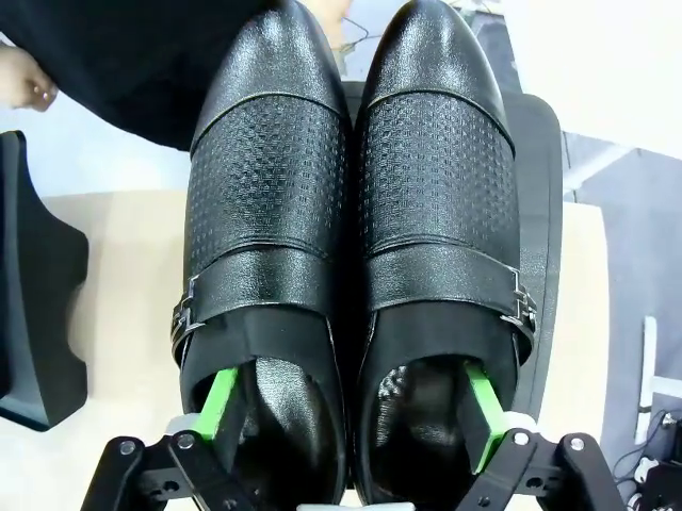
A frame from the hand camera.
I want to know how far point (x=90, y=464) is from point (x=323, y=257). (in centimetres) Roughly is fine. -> 35 centimeters
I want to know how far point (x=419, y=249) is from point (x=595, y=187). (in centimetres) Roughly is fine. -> 129 centimeters
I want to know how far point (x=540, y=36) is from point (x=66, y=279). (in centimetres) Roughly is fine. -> 54 centimeters
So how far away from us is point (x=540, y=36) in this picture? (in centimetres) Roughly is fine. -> 34 centimeters
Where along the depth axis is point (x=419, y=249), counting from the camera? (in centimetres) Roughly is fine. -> 13 centimeters
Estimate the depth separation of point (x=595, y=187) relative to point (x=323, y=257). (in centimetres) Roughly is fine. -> 95 centimeters
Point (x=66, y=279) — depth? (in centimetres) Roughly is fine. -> 28 centimeters
